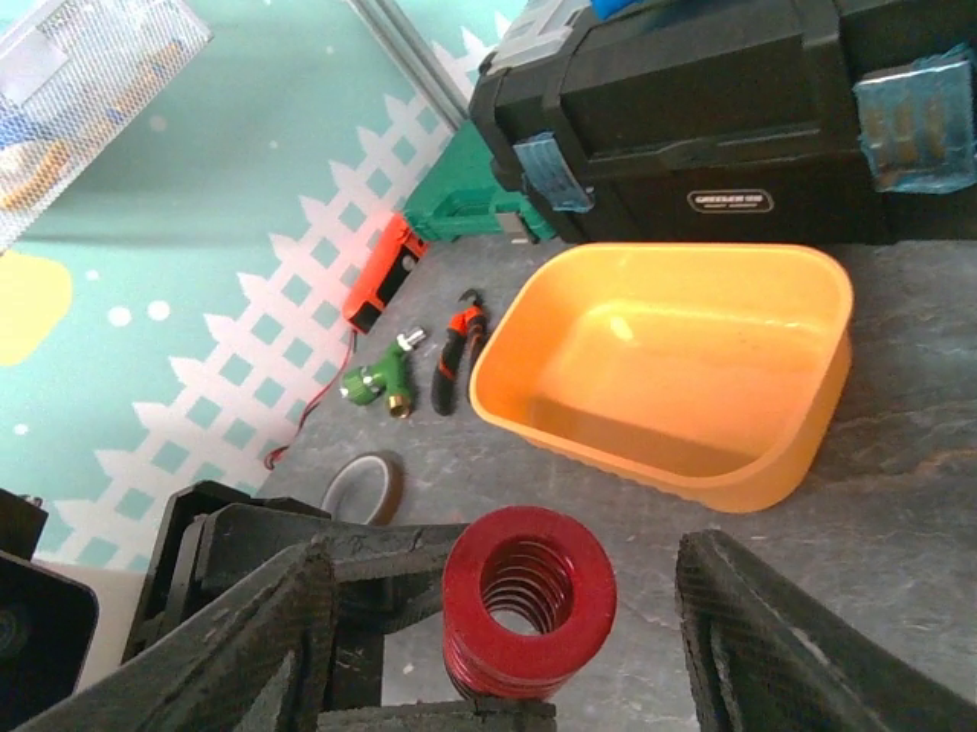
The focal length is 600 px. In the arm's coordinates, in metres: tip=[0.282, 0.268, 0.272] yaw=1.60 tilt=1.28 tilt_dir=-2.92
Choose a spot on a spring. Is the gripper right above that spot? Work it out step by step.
Spring: at (528, 587)
Spot straight below the gripper: (489, 567)
Gap right in the image ~ 0.000 m
Gap up in the image ~ 0.000 m
Image right, in the arm's axes = (cos(yaw), sin(yaw)) = (cos(1.60), sin(1.60)) = (-0.029, 1.000)
Image up, in the arm's axes = (-sin(yaw), cos(yaw)) = (-1.000, -0.029)
Move = gap right * image right + gap up * image up = 0.000 * (-0.029, 1.000) + 0.000 * (-1.000, -0.029) = (0.000, 0.000) m
Target = tip + move = (0.282, 0.268) + (0.000, 0.000) = (0.282, 0.268) m
Distance to move = sqrt(0.000**2 + 0.000**2) = 0.000 m
Lined up (within 0.02 m)? 0.000 < 0.02, so yes
